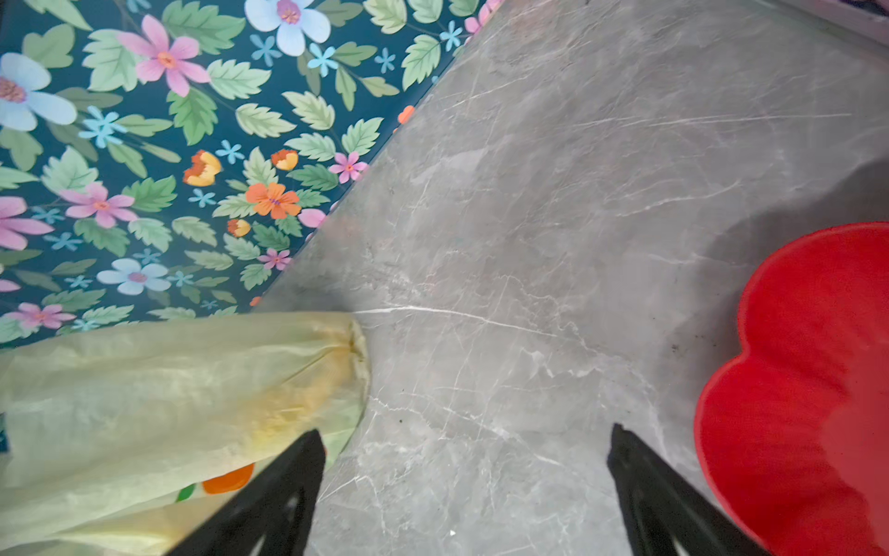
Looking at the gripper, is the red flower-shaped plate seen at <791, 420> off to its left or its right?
right
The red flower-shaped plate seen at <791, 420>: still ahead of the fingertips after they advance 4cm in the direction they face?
Yes.
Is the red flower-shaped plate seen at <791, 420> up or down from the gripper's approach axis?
Down.
